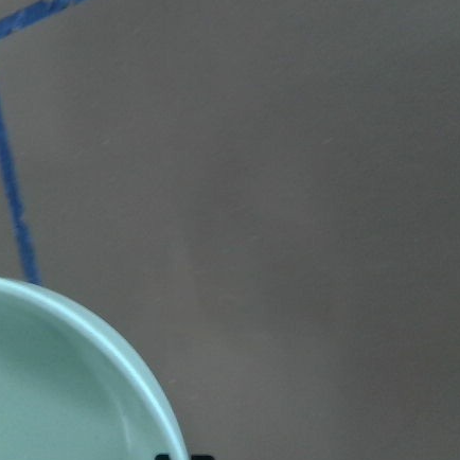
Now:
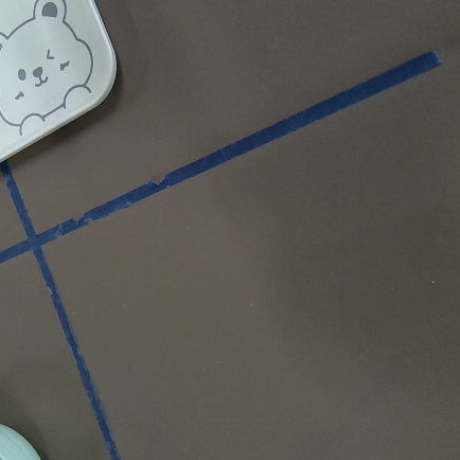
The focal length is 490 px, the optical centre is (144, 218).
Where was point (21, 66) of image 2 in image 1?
out of view
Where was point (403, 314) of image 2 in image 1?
out of view
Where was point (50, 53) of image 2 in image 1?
out of view
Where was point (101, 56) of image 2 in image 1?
out of view
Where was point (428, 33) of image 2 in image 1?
out of view
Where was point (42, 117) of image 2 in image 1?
out of view
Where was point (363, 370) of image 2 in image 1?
out of view
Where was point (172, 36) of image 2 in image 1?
out of view
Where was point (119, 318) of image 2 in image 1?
[92, 163]
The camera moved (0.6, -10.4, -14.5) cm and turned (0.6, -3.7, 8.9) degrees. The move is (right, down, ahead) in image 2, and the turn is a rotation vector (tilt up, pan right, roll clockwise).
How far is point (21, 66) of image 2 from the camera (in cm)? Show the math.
In image 1: out of view, so can't triangulate
Estimated depth: about 40.8 cm
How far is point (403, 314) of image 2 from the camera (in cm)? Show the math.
In image 1: out of view, so can't triangulate
Estimated depth: about 30.7 cm
